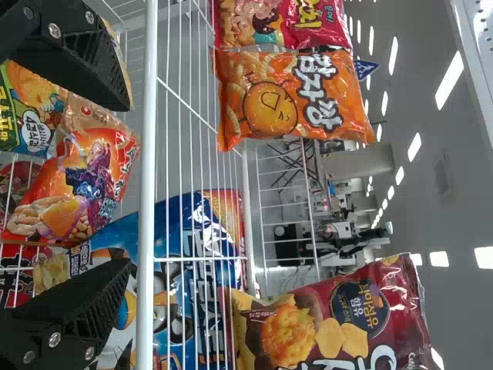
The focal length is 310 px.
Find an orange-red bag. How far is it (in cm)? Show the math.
Location: (274, 94)
Edges: (220, 100), (360, 95)
Span in pixels = √((360 − 220)² + (100 − 95)²) = 140 px
Actual span ≈ 20.4 cm
Distance from the camera = focal length × actual span / span in pixels = 310 × 20.4 / 140 = 45.2 cm
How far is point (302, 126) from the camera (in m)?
0.415
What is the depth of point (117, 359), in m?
0.383
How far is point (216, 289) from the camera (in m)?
0.411
